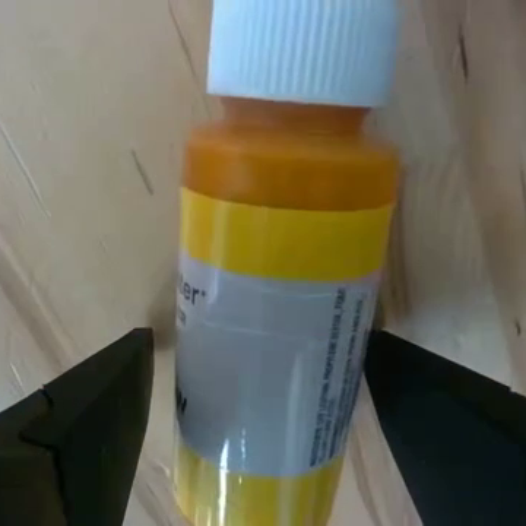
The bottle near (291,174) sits 6 centimetres from the camera.
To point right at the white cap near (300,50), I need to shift 0 centimetres right and 6 centimetres up.
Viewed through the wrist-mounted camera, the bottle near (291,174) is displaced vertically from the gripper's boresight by 5 centimetres up.
